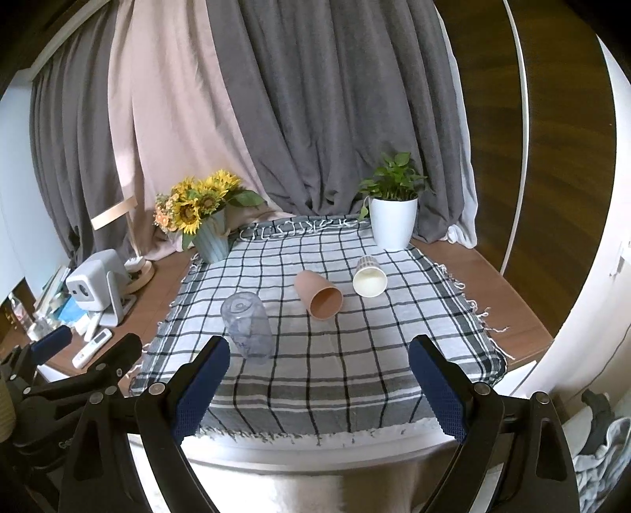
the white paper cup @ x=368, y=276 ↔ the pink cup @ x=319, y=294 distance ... 11.2 cm
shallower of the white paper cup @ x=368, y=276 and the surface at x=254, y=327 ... the surface at x=254, y=327
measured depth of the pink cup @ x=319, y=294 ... 49.2 cm
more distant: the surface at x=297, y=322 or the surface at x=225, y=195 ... the surface at x=225, y=195
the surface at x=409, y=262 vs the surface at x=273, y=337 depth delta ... 16.2 cm
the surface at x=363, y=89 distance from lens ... 56.2 cm
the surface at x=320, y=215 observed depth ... 82.3 cm
